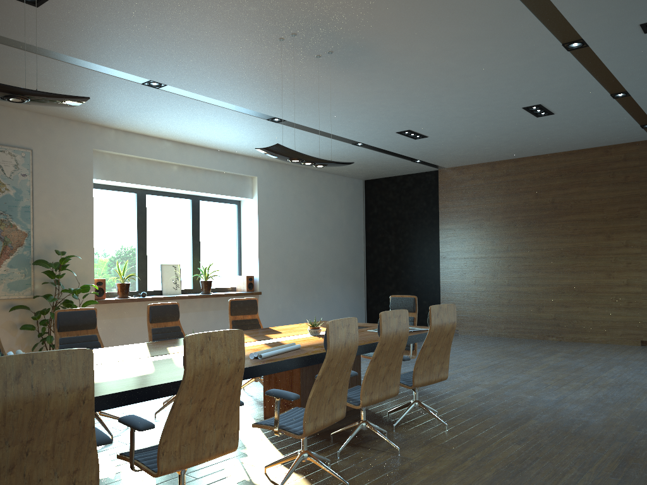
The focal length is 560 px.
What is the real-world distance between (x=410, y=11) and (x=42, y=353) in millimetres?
4191

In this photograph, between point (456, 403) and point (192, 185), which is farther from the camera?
point (192, 185)

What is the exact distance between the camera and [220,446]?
10.4ft

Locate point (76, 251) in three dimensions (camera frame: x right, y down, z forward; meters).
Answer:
(-3.64, -0.25, 8.25)

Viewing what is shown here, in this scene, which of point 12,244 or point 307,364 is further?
point 12,244

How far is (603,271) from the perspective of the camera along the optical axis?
1053cm

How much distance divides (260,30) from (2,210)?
14.8 feet

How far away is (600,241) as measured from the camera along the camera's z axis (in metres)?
10.5

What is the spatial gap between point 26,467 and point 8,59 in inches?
202

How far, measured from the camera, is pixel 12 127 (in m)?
7.57

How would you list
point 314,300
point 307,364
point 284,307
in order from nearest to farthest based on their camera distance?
point 307,364 < point 284,307 < point 314,300

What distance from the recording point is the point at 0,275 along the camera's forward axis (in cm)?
741

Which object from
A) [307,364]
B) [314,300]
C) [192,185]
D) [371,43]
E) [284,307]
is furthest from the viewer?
[314,300]

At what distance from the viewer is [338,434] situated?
16.2 ft

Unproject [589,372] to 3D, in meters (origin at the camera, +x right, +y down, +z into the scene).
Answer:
(3.62, 1.42, 7.62)

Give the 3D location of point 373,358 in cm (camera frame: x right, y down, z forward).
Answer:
(37, 68, 423)

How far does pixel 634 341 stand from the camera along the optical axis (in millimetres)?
10169

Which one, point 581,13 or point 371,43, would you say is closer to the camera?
point 581,13

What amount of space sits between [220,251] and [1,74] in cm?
533

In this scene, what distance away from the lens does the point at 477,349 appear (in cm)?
1000

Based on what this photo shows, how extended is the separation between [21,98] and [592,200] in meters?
10.0

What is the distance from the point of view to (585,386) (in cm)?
677

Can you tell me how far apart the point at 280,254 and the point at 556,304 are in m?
5.61
